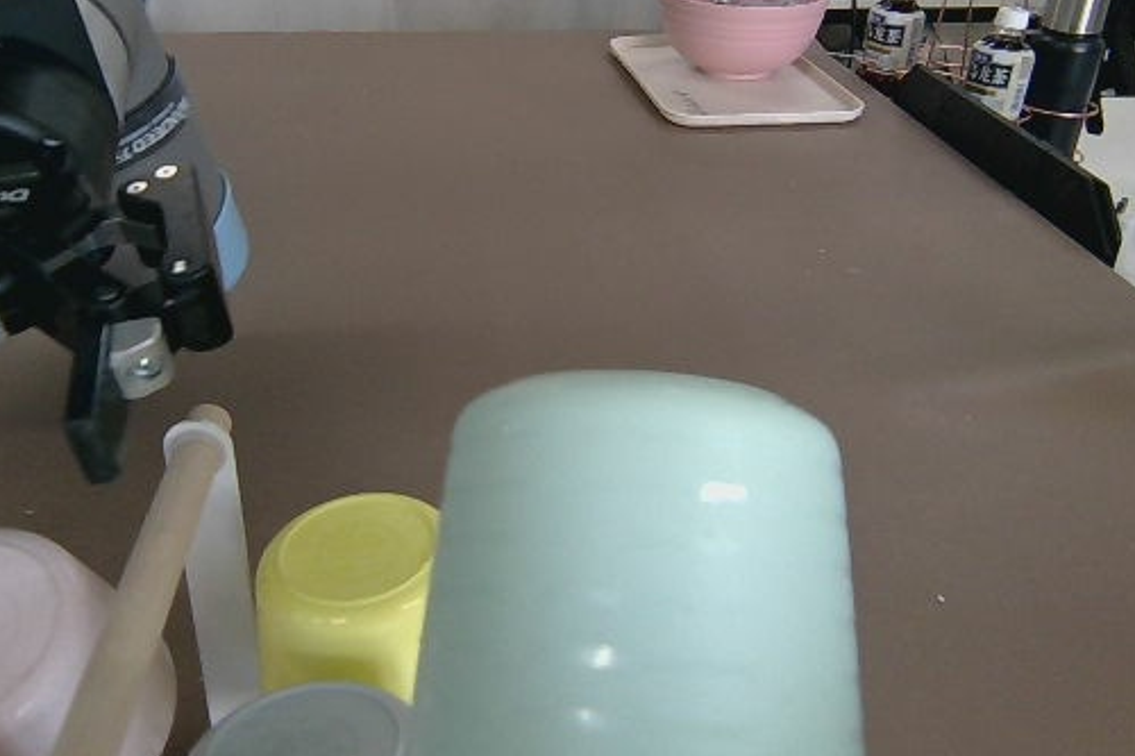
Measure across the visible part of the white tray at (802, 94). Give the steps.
Physical size ~ 25.3 cm
Opposite edges: (632, 73), (860, 110)
Apparent size = sqrt((860 - 632)**2 + (110 - 73)**2) = 231 px
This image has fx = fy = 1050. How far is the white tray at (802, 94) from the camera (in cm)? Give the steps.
Distance = focal length * physical size / apparent size = 1050 * 25.3 / 231 = 115.0 cm
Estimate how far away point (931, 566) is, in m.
0.515
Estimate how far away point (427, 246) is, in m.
0.816
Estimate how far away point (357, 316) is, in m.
0.718
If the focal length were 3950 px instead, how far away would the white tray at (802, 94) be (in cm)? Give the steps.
Distance = focal length * physical size / apparent size = 3950 * 25.3 / 231 = 432.6 cm
